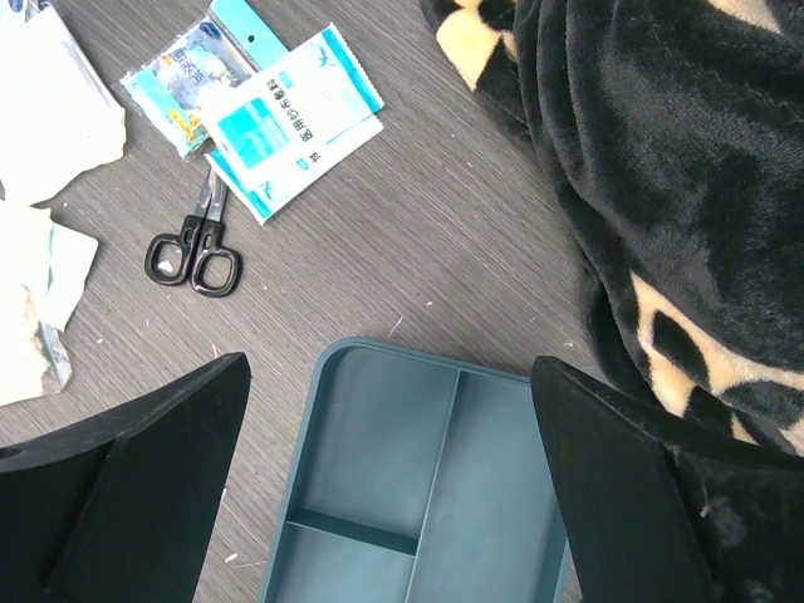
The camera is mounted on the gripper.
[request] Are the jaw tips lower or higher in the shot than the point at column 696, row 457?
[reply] Higher
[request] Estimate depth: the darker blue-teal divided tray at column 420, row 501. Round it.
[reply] Roughly 29 cm
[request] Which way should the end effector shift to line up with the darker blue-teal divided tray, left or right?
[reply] Right
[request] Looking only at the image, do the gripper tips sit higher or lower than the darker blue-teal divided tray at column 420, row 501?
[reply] Higher
